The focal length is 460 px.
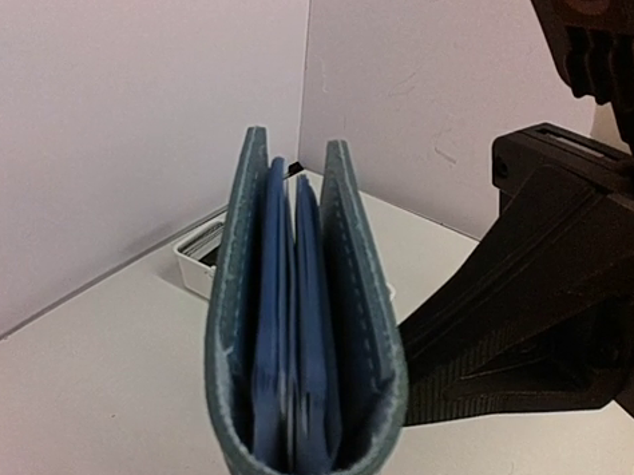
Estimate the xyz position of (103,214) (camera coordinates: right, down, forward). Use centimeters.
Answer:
(-29.4, -3.2, 58.5)

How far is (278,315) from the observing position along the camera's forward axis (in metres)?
0.066

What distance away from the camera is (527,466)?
40.2 cm

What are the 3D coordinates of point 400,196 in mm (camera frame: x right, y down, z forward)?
(157, -78, 848)

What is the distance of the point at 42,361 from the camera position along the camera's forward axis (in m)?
0.455

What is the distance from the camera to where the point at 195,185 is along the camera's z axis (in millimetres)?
722

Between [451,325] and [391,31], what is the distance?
72.3cm

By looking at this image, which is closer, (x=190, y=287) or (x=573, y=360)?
(x=573, y=360)

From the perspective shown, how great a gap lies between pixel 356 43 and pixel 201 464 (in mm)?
698

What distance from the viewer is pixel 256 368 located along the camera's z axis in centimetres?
5.9

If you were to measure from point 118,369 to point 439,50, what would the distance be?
0.658 metres

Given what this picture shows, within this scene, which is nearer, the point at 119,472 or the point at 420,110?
the point at 119,472

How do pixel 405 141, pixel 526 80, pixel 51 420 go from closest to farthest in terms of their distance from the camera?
pixel 51 420 → pixel 526 80 → pixel 405 141

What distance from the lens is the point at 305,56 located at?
2.729 ft

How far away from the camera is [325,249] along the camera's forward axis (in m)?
0.085

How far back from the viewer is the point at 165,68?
1.902 ft

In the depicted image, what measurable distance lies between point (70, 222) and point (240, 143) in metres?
0.334

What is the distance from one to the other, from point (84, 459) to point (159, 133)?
17.46 inches

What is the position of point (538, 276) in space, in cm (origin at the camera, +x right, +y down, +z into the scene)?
(5.2, 0.9, 10.0)

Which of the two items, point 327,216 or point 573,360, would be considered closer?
point 327,216

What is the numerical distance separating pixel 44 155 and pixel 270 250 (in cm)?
51.9

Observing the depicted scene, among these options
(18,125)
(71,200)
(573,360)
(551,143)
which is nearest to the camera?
(573,360)

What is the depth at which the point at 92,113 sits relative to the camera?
1.679ft
